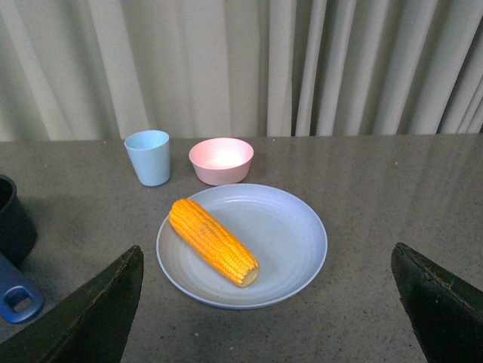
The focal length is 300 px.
> From the wrist camera's view, if the gripper slides right, is it moving toward or away from the corn?
1: away from
2: toward
1
> Seen from the camera, would moving leftward make the gripper's sideways miss of the corn worse?
1: yes
2: no
2
